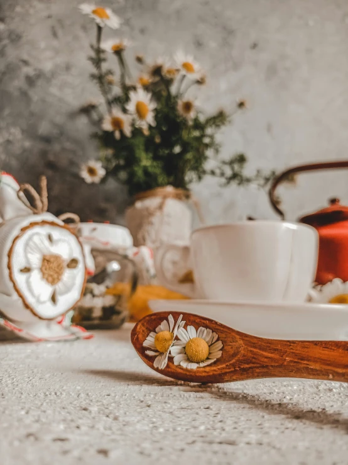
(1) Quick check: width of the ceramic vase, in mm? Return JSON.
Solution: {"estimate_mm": 73}
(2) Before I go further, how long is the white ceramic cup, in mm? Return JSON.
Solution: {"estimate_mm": 109}
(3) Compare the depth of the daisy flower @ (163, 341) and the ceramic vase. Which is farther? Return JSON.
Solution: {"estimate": "ceramic vase"}
